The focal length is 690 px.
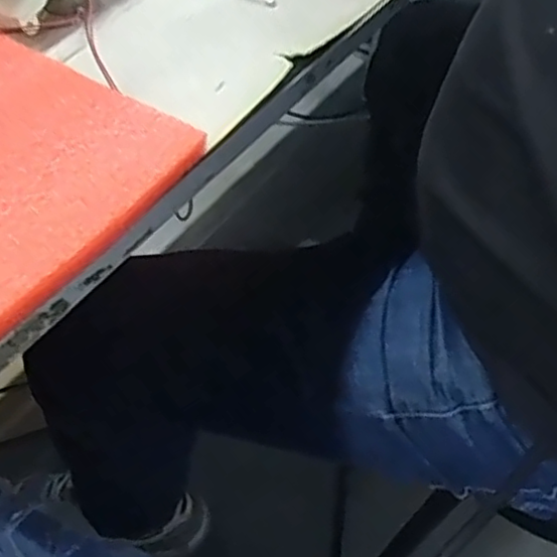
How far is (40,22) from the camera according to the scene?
1.035 feet

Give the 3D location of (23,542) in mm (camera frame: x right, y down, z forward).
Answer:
(-133, 138, 339)

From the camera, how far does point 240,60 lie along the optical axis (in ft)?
1.07

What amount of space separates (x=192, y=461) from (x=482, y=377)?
51.1 cm

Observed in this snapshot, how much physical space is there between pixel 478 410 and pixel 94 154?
28.2 cm

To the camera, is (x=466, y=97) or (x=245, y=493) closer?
(x=466, y=97)

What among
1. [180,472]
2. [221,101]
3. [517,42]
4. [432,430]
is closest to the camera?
[221,101]

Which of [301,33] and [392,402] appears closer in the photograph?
[301,33]

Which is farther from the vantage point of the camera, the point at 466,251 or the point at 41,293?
the point at 466,251

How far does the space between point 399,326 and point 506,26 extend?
0.580 feet

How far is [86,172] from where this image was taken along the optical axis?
0.25 meters

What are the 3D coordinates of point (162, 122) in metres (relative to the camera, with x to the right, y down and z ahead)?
(-0.046, -0.062, 0.277)

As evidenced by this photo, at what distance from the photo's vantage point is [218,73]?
0.32 m

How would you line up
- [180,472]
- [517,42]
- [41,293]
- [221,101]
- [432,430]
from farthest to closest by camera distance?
[180,472] → [432,430] → [517,42] → [221,101] → [41,293]

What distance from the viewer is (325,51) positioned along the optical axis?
0.34 m

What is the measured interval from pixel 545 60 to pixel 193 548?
718 millimetres

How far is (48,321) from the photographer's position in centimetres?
23.4

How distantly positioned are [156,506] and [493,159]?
0.64m

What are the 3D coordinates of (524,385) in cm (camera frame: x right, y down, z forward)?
(14.8, 6.6, 42.4)

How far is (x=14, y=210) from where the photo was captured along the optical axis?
0.23 metres

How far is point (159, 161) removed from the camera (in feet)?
0.85

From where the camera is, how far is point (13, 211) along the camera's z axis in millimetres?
233
